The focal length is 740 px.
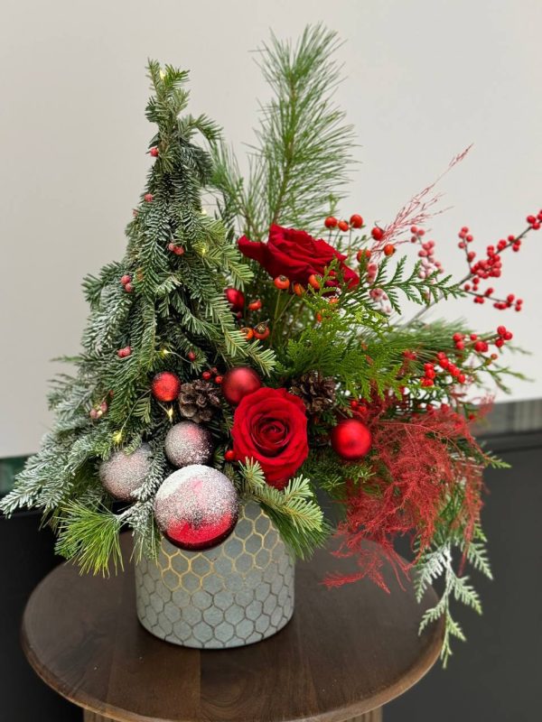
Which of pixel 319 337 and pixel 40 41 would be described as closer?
pixel 319 337

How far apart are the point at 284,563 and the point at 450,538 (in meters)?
0.18

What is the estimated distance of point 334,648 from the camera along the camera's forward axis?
30.4 inches

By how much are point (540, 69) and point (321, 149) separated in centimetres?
65

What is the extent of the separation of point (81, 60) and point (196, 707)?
821mm

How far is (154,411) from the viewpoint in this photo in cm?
72

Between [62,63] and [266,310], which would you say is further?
[62,63]

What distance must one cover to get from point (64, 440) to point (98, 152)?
0.46m

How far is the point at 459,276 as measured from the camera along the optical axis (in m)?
1.26

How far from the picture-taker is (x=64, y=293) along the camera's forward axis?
3.45 ft

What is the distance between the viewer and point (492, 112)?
1237mm

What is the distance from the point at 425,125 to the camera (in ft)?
3.96

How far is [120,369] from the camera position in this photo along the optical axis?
709mm

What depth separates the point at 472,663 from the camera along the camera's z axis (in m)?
1.35

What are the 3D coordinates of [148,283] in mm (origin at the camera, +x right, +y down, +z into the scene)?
(-115, -73, 700)

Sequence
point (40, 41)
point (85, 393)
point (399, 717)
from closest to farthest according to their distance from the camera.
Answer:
point (85, 393) → point (40, 41) → point (399, 717)

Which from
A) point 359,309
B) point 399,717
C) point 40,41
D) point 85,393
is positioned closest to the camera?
point 359,309

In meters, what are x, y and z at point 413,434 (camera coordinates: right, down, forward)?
(0.14, 0.07, 0.72)

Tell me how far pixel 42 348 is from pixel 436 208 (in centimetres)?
66

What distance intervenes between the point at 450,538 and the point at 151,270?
16.3 inches

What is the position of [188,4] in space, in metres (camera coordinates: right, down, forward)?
(-0.12, -0.50, 1.04)

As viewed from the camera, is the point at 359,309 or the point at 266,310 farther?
the point at 266,310

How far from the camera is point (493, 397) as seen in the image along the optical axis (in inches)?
33.9
